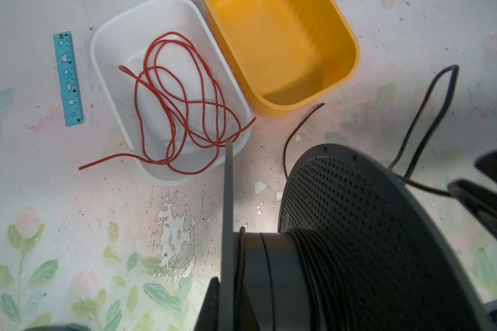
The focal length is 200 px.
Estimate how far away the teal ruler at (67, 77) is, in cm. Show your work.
True size ≈ 16.0 cm
Edges: (61, 33), (75, 124)
Size in the image = √((75 − 61)² + (124 − 33)²) = 92 px
Depth = focal length × true size / size in the image = 200 × 16.0 / 92 = 34.8 cm
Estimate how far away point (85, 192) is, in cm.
32.1
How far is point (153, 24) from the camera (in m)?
0.315
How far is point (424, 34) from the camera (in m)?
0.347
